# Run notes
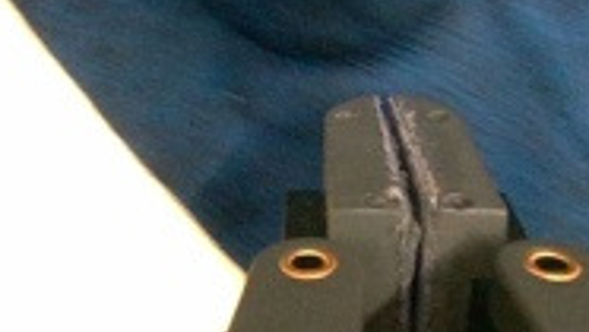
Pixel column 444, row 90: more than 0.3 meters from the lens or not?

No.

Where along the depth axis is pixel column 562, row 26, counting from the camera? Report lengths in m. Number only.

0.140

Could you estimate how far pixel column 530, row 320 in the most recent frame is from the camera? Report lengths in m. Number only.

0.065

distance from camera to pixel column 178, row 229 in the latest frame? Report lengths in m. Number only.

0.133

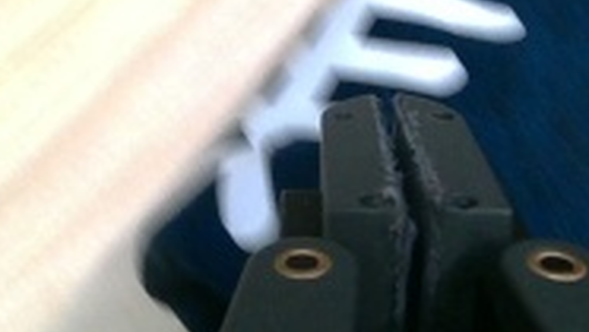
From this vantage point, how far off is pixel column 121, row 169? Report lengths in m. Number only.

0.208

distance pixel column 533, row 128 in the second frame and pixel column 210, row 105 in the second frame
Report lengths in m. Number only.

0.102

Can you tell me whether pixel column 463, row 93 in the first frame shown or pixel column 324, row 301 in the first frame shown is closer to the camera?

pixel column 324, row 301 in the first frame shown

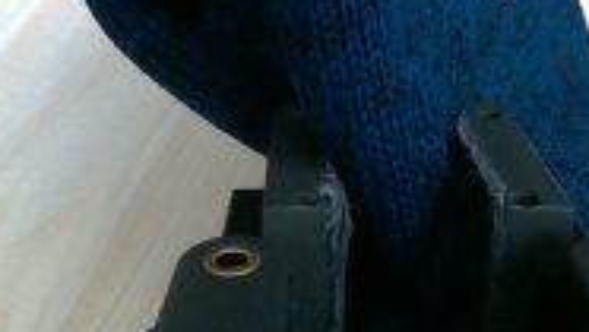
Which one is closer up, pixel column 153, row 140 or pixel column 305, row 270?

pixel column 305, row 270

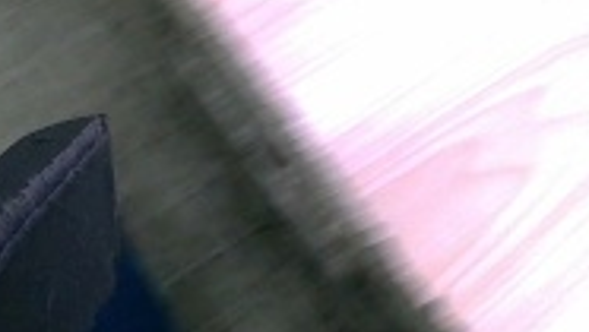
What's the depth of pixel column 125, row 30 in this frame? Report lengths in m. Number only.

0.274

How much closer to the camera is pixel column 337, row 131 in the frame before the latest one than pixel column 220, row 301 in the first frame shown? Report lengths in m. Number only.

0.044

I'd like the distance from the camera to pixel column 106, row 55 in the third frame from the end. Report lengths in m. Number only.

0.223

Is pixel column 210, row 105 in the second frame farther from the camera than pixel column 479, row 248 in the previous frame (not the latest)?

Yes.

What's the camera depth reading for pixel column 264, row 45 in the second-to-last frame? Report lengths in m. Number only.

0.108

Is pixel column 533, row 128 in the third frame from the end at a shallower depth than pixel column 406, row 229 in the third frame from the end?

No.

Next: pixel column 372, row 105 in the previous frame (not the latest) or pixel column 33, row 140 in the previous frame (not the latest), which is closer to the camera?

pixel column 372, row 105 in the previous frame (not the latest)

